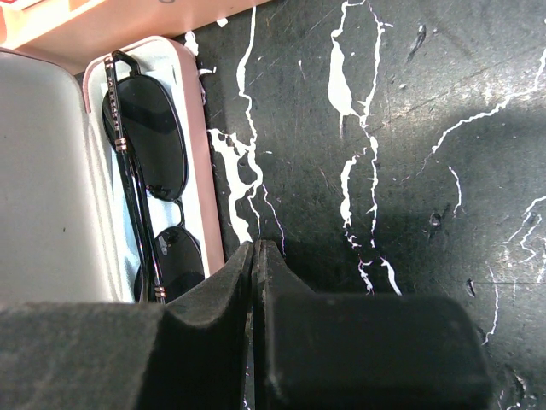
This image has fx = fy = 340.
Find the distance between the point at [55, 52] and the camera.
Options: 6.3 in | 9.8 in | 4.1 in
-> 6.3 in
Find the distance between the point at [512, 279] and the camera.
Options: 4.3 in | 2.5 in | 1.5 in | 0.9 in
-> 4.3 in
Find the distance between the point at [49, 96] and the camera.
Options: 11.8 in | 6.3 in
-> 6.3 in
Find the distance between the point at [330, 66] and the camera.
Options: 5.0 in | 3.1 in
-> 5.0 in
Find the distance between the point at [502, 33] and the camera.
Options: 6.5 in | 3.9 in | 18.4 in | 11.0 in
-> 3.9 in
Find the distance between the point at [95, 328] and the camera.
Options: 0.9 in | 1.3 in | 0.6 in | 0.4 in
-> 1.3 in
